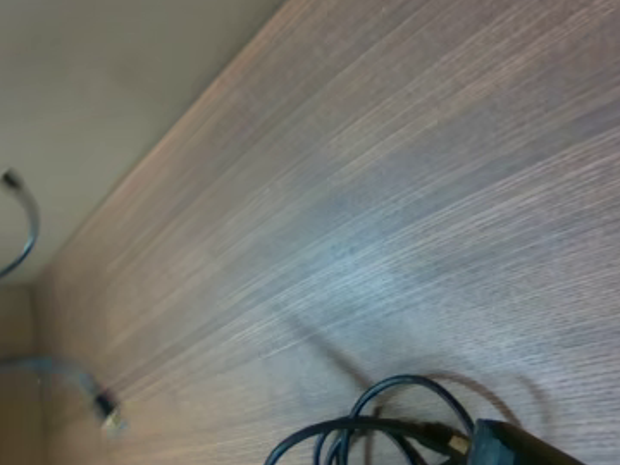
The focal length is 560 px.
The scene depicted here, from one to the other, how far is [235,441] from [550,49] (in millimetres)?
411

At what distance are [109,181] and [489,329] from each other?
523 mm

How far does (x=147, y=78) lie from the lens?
0.538m

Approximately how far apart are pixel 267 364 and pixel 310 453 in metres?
0.083

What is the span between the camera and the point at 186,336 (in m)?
0.591

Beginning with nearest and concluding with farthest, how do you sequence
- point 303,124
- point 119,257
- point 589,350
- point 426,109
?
1. point 589,350
2. point 426,109
3. point 303,124
4. point 119,257

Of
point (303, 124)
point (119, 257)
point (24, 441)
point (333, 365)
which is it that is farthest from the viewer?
point (24, 441)

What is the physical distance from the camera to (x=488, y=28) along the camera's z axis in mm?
361

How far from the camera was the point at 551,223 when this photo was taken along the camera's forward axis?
0.333 metres

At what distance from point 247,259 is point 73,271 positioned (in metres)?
0.438

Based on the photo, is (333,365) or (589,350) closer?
(589,350)

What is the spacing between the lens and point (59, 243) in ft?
2.764

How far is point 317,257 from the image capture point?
17.95 inches

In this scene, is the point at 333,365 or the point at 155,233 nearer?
the point at 333,365

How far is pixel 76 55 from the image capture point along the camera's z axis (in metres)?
0.476

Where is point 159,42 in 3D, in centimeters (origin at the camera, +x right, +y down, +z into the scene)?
(-13.7, -17.4, 49.5)

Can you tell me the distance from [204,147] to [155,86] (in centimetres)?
7.8

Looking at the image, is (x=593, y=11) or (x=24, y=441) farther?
(x=24, y=441)

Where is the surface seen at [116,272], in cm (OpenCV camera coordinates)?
(-25.9, 5.4, 71.6)

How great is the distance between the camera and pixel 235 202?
0.536 meters

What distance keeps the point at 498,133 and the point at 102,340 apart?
0.595 m

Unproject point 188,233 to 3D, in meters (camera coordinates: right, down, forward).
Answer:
(-0.132, 0.001, 0.592)

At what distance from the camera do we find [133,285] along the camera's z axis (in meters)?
0.679
